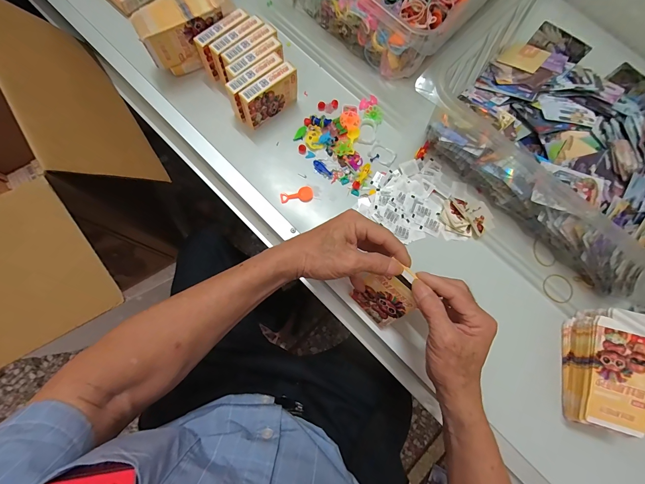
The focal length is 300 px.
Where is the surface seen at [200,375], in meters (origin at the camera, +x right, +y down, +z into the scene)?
(-0.178, 0.194, 0.430)

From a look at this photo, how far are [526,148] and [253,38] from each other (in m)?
0.437

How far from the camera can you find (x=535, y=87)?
45.4 centimetres

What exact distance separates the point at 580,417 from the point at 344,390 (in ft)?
1.064

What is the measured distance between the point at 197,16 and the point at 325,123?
23.6 cm

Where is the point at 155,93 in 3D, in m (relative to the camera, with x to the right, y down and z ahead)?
(-0.283, -0.252, 0.500)

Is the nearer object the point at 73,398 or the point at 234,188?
the point at 73,398

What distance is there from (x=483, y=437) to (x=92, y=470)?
0.326 metres

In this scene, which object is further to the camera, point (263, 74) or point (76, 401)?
point (263, 74)

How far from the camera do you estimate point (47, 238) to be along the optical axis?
46.7cm

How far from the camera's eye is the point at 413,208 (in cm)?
45.7

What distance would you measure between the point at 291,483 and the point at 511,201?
45.2 cm

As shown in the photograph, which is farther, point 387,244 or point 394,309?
point 394,309

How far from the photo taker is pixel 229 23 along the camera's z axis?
0.445 meters

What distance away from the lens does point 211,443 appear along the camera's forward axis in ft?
0.904

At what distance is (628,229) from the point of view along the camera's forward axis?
397 mm

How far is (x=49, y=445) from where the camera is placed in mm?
209

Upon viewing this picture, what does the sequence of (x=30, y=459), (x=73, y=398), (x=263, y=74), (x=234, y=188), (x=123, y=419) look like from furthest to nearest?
(x=234, y=188), (x=263, y=74), (x=123, y=419), (x=73, y=398), (x=30, y=459)

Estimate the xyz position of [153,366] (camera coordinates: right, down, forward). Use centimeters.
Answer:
(-15.9, 11.7, 27.8)

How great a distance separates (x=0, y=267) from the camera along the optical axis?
1.422ft

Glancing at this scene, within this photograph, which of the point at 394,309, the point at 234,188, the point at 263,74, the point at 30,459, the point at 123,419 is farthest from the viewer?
the point at 234,188

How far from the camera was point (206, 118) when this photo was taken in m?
0.492

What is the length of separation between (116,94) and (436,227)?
1.957ft
